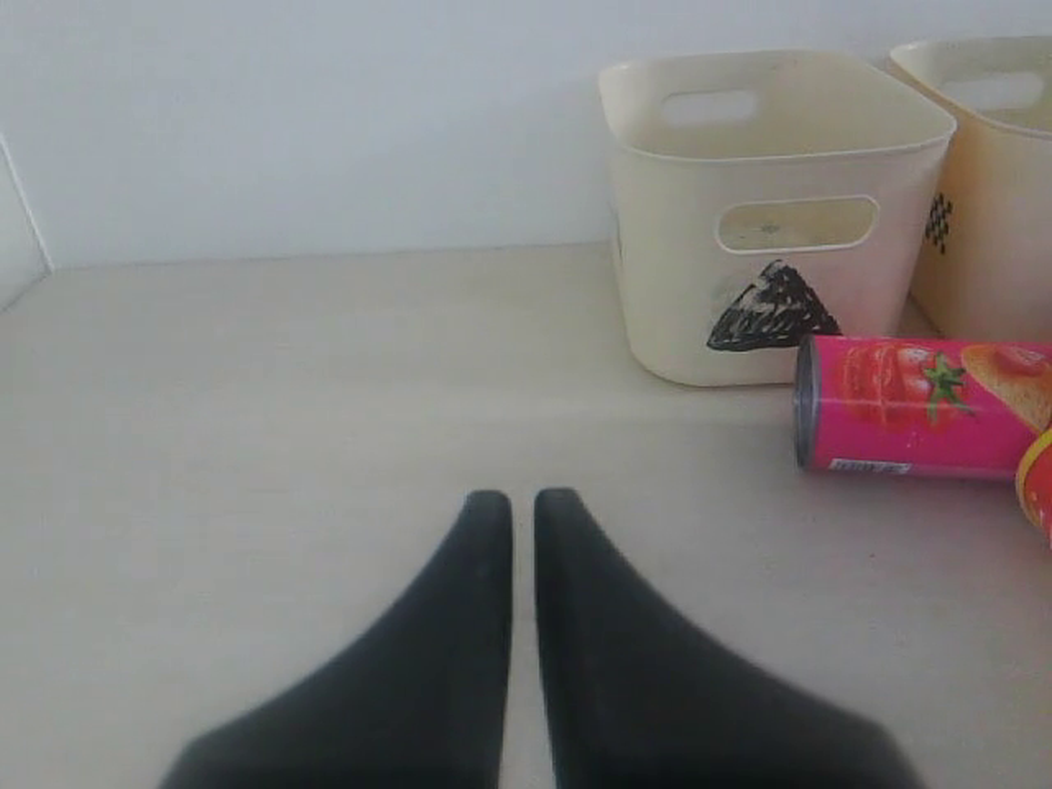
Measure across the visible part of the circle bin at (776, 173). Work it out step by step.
Real size ≈ 16.2 cm
Edges: (617, 224), (927, 209)
Size in pixels = √((927 − 617)² + (224 − 209)²) = 310 px
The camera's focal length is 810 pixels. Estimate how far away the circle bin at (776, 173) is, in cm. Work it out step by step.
Depth = focal length × real size / size in pixels = 810 × 16.2 / 310 = 42.3 cm
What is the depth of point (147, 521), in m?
0.417
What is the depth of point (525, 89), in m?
0.630
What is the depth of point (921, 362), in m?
0.367
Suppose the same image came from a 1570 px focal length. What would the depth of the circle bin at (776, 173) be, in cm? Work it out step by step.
Depth = focal length × real size / size in pixels = 1570 × 16.2 / 310 = 82.0 cm
